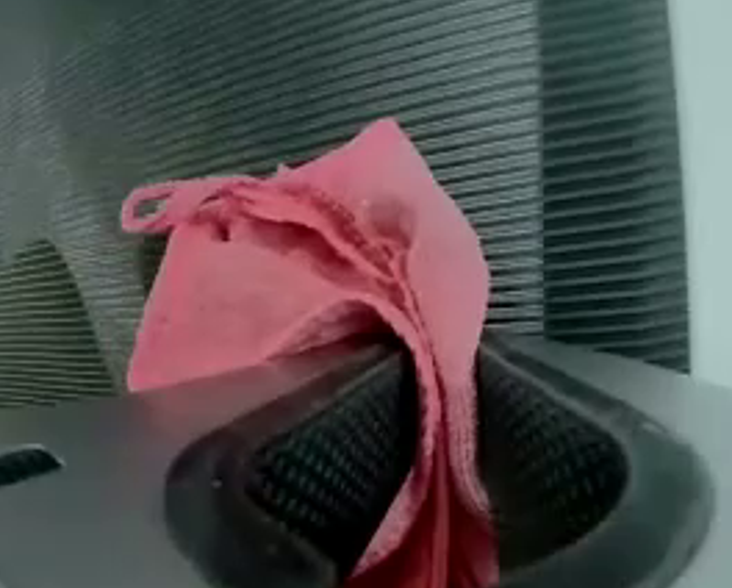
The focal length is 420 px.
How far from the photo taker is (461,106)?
0.367 feet

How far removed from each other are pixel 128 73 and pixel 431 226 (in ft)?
0.49

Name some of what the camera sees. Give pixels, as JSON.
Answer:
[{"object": "red cloth", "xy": [311, 256]}]

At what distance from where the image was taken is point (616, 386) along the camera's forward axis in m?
0.07

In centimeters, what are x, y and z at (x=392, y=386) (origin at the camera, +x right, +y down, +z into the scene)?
(0.6, 2.2, 10.5)

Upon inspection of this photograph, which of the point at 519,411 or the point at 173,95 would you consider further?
the point at 173,95

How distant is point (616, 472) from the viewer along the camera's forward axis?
0.203ft

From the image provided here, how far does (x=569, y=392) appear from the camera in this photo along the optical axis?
0.256ft

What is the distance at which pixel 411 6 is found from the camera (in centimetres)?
10.8

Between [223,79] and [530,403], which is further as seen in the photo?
[223,79]

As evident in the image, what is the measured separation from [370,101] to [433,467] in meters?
0.11

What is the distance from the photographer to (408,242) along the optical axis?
0.10 meters

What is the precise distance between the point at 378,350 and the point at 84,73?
0.605ft

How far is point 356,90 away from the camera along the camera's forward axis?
0.408ft

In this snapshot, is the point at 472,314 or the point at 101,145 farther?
the point at 101,145

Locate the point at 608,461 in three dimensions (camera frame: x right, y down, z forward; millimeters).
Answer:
(37, 30, 65)

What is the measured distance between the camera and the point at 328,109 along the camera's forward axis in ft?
0.42

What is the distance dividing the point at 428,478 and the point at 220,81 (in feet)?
0.48
